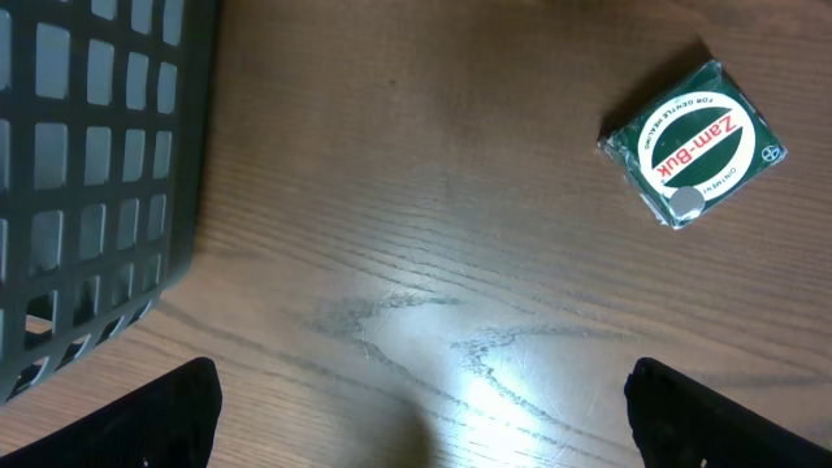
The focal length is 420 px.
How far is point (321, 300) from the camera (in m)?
0.29
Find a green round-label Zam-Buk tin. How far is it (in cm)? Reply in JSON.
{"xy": [697, 143], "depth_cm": 21.4}
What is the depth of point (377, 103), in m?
0.26
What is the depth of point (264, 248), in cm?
29.3
